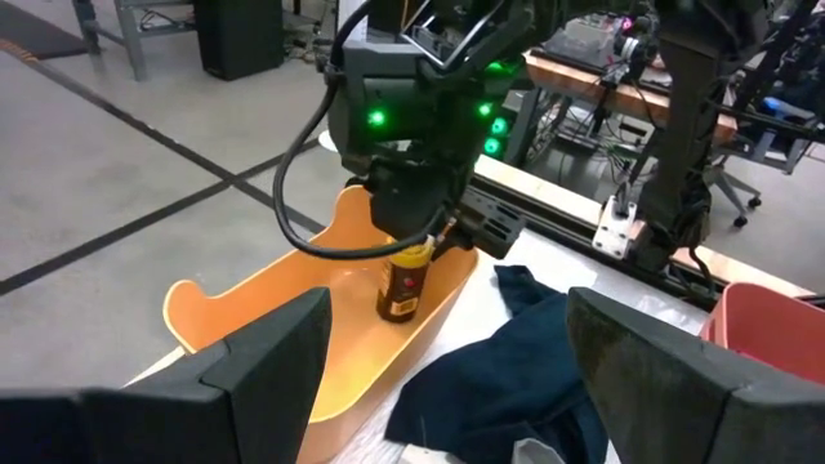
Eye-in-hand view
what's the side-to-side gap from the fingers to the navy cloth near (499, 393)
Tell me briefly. Just about 75 mm to the right.
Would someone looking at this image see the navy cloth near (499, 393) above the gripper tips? No.
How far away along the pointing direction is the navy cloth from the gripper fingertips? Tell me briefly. 248 mm along the approach axis.
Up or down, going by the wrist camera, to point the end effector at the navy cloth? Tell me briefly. Move the hand down.
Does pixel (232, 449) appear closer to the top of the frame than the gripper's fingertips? No.
